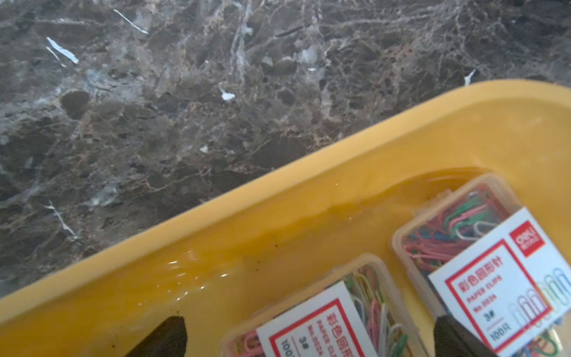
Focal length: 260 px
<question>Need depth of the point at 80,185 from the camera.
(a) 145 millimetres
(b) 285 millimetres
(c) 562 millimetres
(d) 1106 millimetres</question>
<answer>a</answer>
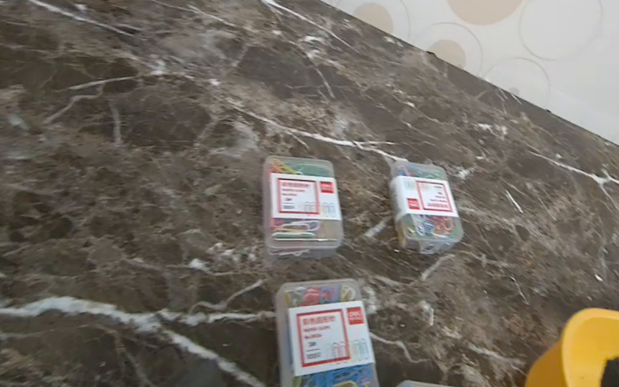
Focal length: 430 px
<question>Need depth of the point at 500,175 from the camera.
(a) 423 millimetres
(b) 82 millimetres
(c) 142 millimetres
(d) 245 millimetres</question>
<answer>a</answer>
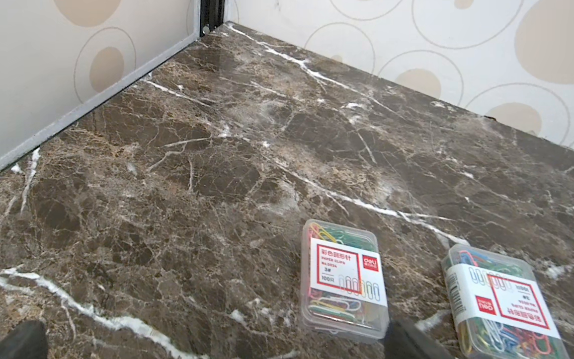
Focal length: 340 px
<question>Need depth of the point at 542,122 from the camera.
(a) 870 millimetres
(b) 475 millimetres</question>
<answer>b</answer>
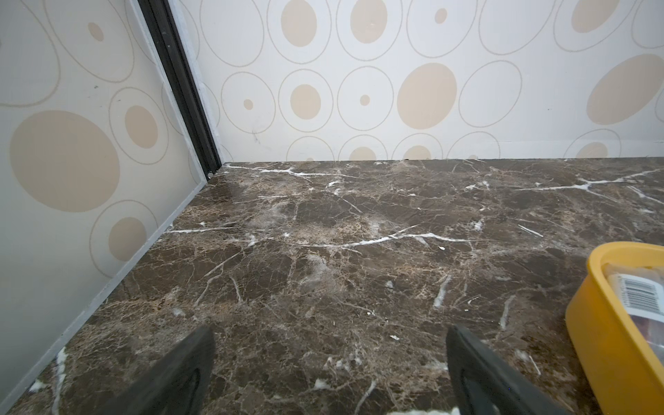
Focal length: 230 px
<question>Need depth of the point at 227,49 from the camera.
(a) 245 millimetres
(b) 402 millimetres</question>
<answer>b</answer>
